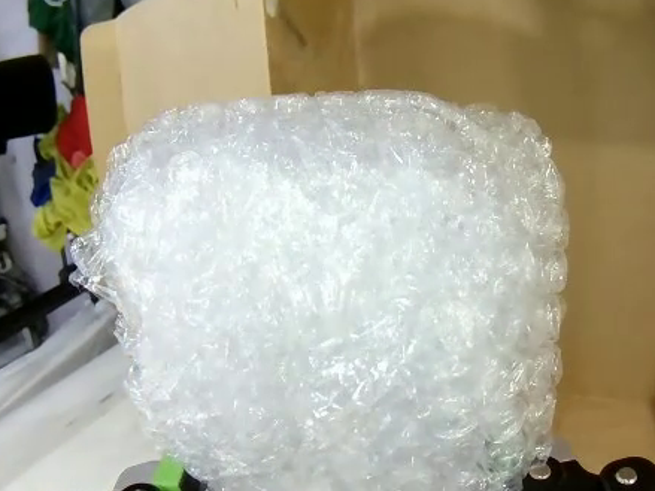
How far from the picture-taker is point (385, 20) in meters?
0.27

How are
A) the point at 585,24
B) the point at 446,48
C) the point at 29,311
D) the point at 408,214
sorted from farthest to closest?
the point at 29,311
the point at 446,48
the point at 585,24
the point at 408,214

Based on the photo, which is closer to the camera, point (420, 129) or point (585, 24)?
point (420, 129)

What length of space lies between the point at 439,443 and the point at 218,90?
0.19 meters

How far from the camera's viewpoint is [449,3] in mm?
248

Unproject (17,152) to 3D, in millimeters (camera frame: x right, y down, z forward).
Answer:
(-1232, -368, 1890)

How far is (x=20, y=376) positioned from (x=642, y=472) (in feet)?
5.66

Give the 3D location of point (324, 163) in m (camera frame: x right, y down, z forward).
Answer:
(0.000, -0.013, 0.084)

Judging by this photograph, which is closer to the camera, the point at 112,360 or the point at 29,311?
the point at 29,311

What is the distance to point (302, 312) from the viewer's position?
0.284ft

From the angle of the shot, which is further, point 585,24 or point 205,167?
point 585,24

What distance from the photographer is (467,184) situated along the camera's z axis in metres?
0.08

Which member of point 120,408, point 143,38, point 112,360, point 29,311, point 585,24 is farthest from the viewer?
point 112,360

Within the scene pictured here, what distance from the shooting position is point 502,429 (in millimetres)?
92

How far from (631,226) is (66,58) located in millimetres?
1534

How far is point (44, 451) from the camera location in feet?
3.86

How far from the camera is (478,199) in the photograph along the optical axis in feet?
0.28

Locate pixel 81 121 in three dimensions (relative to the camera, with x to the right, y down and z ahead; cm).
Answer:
(-69.2, -34.8, 139.1)

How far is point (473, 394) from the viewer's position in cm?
9.0

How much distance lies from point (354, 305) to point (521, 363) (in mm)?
34

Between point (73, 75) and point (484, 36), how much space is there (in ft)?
4.81

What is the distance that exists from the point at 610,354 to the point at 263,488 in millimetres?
241

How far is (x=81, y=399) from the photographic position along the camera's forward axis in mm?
1385
